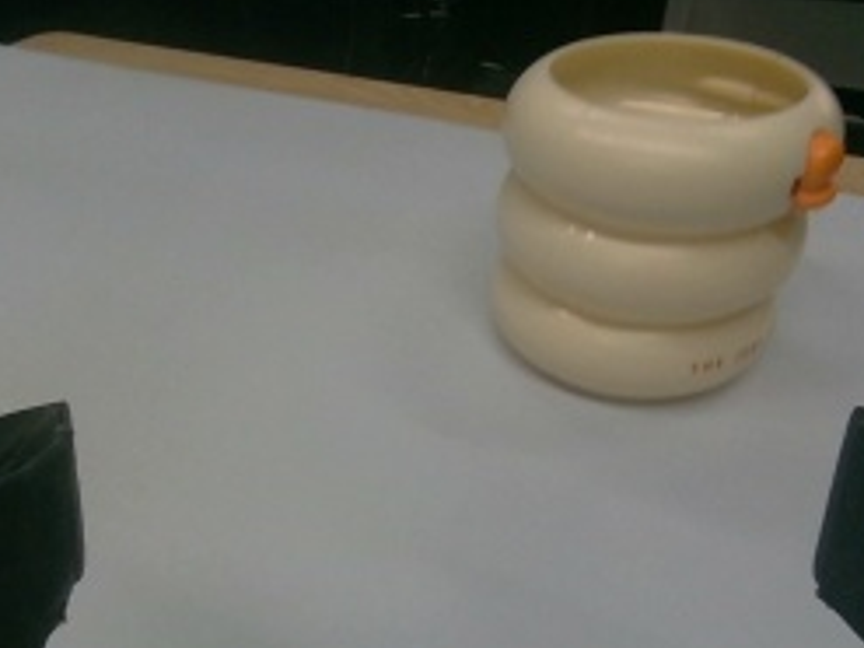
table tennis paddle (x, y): table tennis paddle not visible
